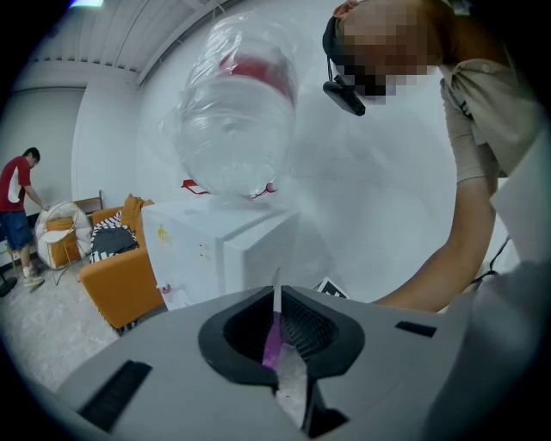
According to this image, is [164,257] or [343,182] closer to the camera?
[164,257]

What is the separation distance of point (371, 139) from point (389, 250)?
14.52 inches

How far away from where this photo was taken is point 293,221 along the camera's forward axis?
11.63 inches

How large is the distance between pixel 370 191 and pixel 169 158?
1224 mm

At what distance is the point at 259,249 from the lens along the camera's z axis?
0.15 meters

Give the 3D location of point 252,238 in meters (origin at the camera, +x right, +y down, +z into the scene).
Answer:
(-0.027, 0.020, 0.149)

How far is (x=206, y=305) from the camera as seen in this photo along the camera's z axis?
70 millimetres

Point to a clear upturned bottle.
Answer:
[237,121]

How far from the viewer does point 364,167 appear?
1.129 ft

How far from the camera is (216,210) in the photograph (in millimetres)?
215

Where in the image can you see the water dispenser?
[224,250]

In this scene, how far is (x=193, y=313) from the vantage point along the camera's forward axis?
0.196 ft

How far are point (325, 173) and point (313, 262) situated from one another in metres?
0.32

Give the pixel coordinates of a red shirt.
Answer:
(17, 207)

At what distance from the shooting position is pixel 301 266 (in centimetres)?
49.5

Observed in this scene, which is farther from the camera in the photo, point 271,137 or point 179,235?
point 271,137

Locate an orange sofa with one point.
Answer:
(120,267)

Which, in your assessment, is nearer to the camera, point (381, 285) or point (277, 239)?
point (277, 239)

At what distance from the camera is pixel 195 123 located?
0.15 meters

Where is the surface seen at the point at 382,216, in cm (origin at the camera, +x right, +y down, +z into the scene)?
(34.4, -1.4, 35.0)

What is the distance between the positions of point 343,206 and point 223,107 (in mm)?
403
